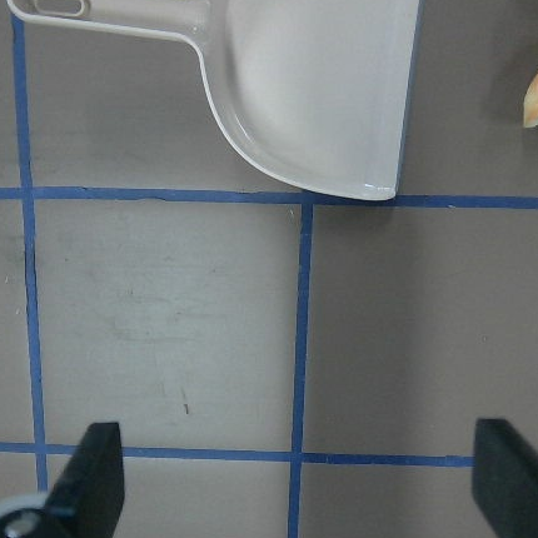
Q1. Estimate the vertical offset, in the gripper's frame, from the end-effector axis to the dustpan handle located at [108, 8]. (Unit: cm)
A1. 17.0 cm up

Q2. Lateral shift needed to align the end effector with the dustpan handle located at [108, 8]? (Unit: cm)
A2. 11.6 cm left

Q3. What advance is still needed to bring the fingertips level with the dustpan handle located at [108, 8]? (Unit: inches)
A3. ~10.6 in

